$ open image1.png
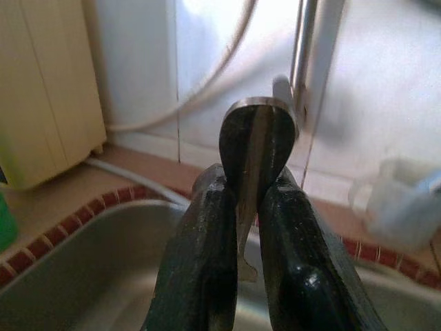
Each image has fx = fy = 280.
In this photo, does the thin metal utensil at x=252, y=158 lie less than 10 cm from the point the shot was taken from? Yep.
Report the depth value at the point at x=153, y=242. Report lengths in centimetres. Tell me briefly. Looks like 37.7 cm.
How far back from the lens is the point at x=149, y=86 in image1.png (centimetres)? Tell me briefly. Close to 39.5 cm.
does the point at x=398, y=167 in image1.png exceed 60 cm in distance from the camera Nope.
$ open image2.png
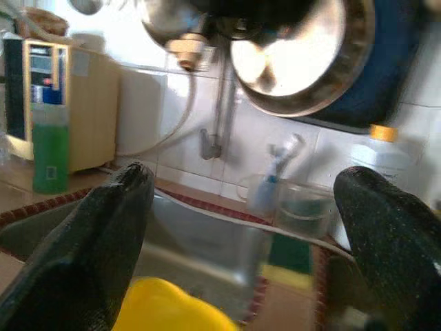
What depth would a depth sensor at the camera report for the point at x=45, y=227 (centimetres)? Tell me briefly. 49.4 cm, roughly.
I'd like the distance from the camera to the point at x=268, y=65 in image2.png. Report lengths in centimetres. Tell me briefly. It's 52.3 cm away.
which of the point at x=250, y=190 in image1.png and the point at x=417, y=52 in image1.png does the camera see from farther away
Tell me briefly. The point at x=417, y=52 in image1.png, it's more distant.
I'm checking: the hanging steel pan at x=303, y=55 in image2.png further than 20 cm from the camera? Yep.
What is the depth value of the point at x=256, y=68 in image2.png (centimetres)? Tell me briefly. 53.8 cm, roughly.
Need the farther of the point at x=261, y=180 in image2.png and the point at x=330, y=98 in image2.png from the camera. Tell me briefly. It's the point at x=261, y=180 in image2.png.
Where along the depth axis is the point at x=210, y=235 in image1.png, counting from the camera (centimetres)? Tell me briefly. Roughly 6.1 cm from the viewpoint.
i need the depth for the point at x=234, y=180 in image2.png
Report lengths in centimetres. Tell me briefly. Maybe 66.1 cm.
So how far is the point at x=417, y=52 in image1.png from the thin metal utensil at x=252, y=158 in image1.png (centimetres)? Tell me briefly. Just about 27.7 cm.
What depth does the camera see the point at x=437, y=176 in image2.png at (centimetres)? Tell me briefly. It's about 51.4 cm away.
